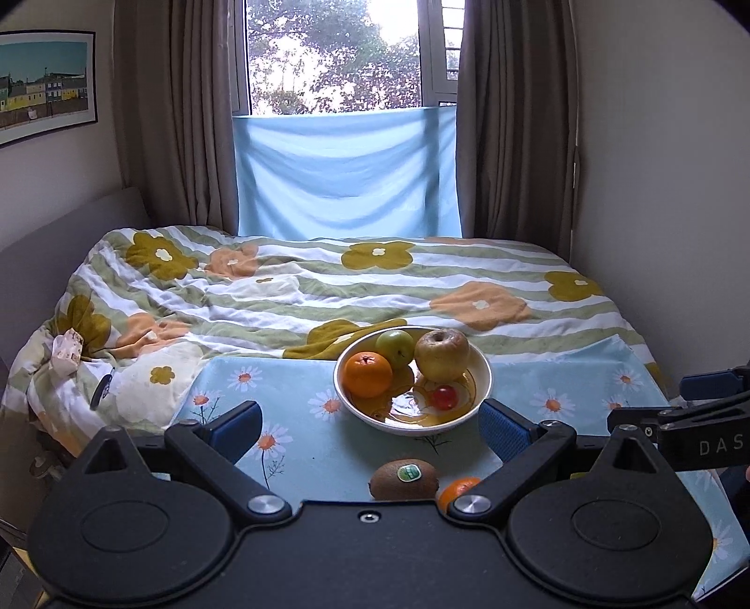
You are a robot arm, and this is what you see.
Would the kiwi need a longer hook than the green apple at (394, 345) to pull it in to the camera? No
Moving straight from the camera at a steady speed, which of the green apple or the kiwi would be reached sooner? The kiwi
